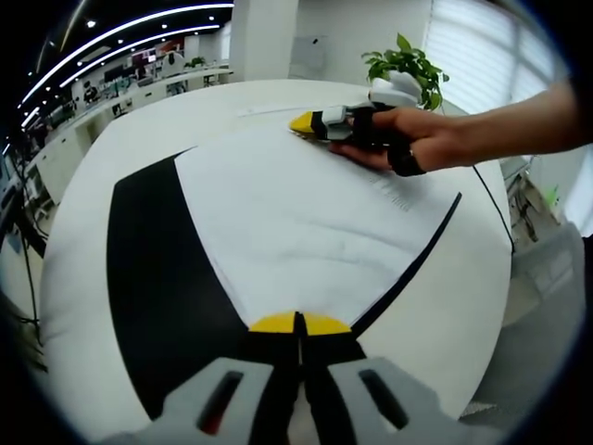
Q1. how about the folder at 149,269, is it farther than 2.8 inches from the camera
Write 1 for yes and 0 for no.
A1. 1

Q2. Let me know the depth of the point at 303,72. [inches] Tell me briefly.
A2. 105 inches.

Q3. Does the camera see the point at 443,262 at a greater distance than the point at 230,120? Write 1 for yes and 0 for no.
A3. 0

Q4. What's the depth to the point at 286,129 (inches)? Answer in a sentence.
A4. That's 12 inches.

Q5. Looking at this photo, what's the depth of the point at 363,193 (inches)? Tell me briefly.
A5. Maybe 8 inches.

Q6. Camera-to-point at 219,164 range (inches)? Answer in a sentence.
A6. The point at 219,164 sits about 9 inches away.

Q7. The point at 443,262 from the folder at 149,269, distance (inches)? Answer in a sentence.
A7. My estimate is 11 inches.

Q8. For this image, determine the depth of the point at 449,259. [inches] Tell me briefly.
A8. Close to 7 inches.

